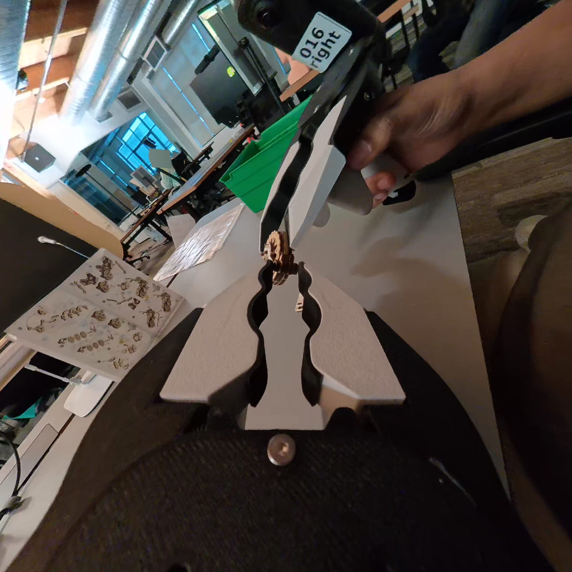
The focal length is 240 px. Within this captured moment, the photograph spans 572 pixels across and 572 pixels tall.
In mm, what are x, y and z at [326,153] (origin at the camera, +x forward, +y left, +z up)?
(144, -24, 79)

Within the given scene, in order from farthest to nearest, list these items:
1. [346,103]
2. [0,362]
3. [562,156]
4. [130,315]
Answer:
[562,156] > [130,315] > [0,362] > [346,103]

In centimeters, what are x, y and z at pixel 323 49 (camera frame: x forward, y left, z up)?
(18.4, -2.9, 18.1)

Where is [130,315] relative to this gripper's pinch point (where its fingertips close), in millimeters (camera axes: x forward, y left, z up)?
(262, 269, -66)

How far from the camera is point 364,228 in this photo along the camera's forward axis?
29.1cm

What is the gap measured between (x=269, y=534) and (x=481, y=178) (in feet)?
5.38

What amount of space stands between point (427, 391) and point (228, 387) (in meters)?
0.06

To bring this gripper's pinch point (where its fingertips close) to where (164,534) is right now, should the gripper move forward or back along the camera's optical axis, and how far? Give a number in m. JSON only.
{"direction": "back", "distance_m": 0.113}

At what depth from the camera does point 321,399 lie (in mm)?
73

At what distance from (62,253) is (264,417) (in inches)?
17.32

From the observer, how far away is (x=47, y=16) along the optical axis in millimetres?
3324

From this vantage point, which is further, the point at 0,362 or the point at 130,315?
the point at 130,315

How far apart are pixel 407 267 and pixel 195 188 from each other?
91.49 inches

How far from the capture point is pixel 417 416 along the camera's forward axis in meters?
0.06

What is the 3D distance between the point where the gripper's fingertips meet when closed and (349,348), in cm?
8.5

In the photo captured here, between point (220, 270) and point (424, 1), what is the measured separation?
163.4 centimetres

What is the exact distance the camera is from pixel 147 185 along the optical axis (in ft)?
13.37

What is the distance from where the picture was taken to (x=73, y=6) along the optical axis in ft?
11.95

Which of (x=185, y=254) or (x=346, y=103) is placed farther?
(x=185, y=254)

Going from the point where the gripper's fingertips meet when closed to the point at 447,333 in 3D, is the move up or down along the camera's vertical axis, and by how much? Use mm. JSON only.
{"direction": "down", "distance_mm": 47}

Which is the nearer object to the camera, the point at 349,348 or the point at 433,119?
the point at 349,348

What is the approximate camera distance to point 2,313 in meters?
0.34

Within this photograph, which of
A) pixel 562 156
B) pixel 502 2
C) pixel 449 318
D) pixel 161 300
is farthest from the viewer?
pixel 502 2

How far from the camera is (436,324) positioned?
0.564ft

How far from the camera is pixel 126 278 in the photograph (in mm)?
431

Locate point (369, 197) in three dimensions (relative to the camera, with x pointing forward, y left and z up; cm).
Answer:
(17.7, -6.1, 6.5)

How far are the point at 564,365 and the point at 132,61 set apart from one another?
22.968ft
